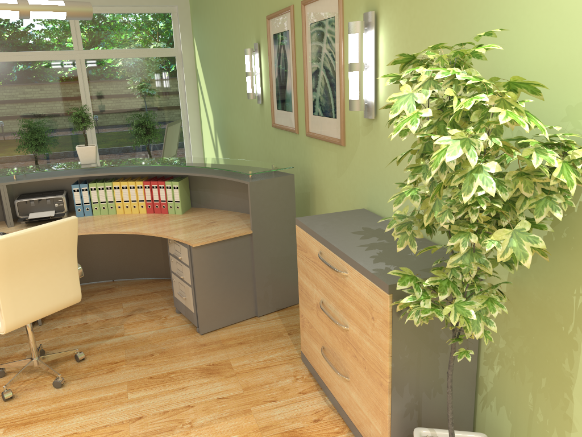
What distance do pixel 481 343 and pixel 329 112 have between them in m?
1.91

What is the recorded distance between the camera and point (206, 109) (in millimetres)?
8258

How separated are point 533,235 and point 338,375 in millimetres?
1448

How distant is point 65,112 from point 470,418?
800cm

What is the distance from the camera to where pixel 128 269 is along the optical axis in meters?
4.77

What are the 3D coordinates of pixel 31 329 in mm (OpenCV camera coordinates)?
(-1641, 699, 3189)

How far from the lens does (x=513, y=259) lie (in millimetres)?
1706

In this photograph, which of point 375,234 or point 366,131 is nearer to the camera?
point 375,234

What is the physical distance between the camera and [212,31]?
6942 millimetres

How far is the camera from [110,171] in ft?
14.2

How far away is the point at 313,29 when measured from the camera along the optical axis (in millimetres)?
3623

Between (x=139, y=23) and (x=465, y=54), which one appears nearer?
(x=465, y=54)

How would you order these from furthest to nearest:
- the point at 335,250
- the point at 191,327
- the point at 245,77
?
the point at 245,77, the point at 191,327, the point at 335,250

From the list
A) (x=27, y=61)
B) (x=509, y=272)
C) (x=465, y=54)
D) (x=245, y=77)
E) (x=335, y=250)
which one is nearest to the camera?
(x=465, y=54)

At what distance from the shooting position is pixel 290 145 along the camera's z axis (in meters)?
4.45

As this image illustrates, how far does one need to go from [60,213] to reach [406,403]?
3.28m

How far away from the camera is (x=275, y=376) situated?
10.3 feet

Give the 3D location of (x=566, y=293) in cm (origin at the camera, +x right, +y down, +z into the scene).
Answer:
(98, 27, 179)

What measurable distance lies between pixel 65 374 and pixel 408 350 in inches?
90.9

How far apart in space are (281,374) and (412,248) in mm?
1666

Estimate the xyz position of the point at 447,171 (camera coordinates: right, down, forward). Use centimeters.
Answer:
(48, -14, 154)

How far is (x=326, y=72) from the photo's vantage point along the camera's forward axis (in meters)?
3.50
